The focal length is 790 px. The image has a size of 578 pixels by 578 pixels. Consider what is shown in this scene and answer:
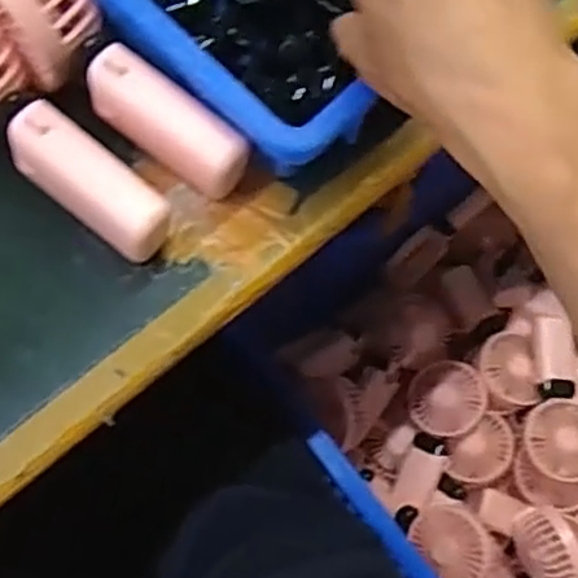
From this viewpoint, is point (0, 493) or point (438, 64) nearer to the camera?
point (438, 64)

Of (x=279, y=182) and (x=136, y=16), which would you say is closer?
(x=136, y=16)

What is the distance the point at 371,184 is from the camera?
1.342 feet

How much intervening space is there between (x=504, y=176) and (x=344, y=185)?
136mm

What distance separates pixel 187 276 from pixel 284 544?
32.1cm

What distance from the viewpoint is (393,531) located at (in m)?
0.655

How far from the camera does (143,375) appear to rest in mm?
374

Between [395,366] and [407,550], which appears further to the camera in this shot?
[395,366]

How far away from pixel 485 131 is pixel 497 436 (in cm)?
69.9

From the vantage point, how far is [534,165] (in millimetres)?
277

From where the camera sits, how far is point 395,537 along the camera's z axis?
65.3 centimetres

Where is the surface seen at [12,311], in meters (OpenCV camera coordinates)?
(-0.143, 0.012, 0.401)

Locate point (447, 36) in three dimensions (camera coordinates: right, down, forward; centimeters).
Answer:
(5.8, -9.1, 28.4)

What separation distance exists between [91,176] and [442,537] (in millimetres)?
619

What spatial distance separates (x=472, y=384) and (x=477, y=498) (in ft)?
0.433

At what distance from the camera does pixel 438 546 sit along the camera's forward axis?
835 mm

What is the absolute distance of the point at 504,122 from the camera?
10.98 inches

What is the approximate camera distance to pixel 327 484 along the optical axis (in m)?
0.654

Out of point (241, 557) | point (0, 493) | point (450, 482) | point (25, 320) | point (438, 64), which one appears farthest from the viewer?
point (450, 482)

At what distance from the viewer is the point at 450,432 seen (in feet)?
2.982

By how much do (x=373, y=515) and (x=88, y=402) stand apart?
0.361 meters

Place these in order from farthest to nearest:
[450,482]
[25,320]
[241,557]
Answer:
[450,482], [241,557], [25,320]

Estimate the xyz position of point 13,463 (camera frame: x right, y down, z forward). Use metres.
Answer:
(-0.126, 0.080, 0.358)
